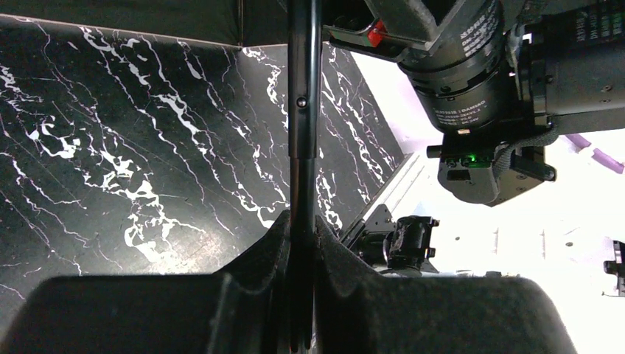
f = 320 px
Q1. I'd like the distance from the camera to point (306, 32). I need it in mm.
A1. 87 millimetres

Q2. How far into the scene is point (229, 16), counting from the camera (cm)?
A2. 45.7 centimetres

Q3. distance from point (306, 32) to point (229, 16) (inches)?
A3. 17.1 inches

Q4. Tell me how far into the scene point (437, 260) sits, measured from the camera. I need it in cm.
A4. 46.3 centimetres

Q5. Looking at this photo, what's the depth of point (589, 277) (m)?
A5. 0.346 metres

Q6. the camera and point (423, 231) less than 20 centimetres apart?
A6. no

